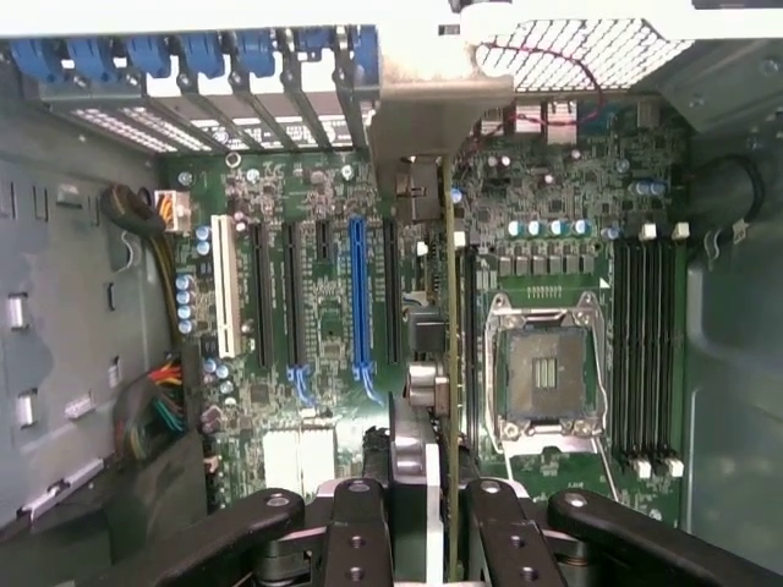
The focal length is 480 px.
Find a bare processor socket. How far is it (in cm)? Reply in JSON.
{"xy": [543, 373], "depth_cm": 30.5}
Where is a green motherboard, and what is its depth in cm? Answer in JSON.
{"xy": [551, 208], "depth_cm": 29.8}
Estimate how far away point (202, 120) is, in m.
0.227
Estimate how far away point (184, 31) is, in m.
0.146
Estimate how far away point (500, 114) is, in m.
0.278
